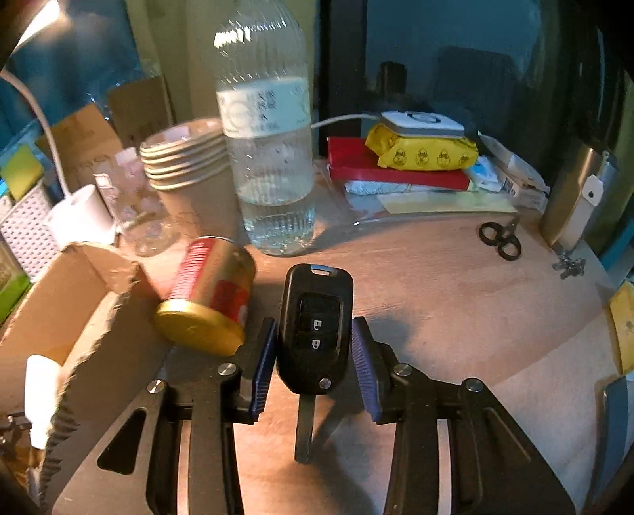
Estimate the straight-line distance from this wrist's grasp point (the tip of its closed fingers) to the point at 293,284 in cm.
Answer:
3.0

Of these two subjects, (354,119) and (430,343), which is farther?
(354,119)

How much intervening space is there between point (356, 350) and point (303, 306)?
32 millimetres

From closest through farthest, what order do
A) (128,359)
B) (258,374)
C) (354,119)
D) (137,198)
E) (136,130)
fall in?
(258,374) < (128,359) < (137,198) < (136,130) < (354,119)

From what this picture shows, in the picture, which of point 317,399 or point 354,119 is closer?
point 317,399

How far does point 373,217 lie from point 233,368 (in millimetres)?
211

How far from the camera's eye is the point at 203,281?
124mm

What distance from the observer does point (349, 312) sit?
117 millimetres

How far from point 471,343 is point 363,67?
40.8 centimetres

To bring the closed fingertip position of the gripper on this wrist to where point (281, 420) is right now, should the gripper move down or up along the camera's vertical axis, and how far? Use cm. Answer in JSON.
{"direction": "down", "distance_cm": 5.8}

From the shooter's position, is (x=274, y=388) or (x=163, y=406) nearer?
(x=163, y=406)

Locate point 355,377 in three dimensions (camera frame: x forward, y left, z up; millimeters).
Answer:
(138, -26, -73)

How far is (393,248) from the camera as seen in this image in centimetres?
21.6

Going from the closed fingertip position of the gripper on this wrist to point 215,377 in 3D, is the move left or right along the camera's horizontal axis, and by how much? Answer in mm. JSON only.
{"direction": "left", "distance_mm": 35}

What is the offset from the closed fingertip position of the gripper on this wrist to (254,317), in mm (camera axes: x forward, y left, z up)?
(41, 43, -6)

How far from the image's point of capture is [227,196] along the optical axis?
0.187 meters

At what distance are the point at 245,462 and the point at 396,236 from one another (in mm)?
223

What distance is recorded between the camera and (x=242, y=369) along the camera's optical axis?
0.080m

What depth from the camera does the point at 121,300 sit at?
0.315ft

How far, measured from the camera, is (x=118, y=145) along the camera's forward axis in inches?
7.11

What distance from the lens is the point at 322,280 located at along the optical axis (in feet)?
0.389

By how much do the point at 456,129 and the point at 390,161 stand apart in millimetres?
95

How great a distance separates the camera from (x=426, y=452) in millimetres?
41

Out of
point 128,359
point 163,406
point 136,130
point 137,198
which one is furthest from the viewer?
point 136,130

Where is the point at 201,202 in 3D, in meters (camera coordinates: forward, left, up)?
(0.170, 0.085, 0.044)

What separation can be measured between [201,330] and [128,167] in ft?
0.507

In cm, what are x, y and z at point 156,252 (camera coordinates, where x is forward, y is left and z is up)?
(21.7, 16.3, 0.7)
